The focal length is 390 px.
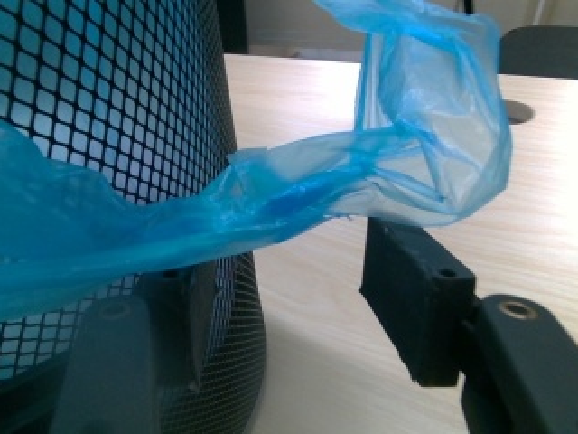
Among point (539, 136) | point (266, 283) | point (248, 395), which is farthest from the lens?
point (539, 136)

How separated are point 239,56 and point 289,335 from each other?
488mm

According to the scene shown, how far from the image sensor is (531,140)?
35.6cm

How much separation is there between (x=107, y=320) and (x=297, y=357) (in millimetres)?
187

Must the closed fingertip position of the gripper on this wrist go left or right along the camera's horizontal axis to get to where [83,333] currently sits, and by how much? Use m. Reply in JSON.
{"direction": "left", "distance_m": 0.029}

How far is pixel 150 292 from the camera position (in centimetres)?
7.2

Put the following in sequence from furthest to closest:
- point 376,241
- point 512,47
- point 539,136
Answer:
point 512,47, point 539,136, point 376,241

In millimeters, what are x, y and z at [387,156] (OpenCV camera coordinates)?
(21, -13, 88)

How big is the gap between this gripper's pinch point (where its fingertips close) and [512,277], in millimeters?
201

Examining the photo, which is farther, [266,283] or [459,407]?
[266,283]

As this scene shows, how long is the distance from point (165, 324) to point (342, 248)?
22.4 centimetres

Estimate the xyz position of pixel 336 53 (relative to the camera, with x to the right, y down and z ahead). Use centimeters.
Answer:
(21.2, -73.9, 179.3)

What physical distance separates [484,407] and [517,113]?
395mm

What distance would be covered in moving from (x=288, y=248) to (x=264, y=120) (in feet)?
0.659

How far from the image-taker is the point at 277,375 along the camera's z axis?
223 millimetres

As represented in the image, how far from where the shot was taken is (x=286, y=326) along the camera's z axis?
0.806 feet

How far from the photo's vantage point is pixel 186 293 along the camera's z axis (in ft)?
0.237

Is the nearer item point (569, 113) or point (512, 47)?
point (569, 113)

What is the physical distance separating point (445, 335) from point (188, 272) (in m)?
0.050

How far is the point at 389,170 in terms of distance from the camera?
0.288 feet

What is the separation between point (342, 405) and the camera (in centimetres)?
20.8

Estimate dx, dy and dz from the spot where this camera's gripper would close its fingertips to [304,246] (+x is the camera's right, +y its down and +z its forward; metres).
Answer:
(0.012, 0.016, 0.179)

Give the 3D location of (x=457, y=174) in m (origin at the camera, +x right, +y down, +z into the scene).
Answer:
(0.037, -0.009, 0.089)

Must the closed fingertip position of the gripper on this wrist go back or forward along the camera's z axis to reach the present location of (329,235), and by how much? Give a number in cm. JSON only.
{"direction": "forward", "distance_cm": 18.5}

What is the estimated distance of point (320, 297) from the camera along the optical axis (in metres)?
0.259

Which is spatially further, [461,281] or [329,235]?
[329,235]

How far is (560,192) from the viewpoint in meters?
0.305
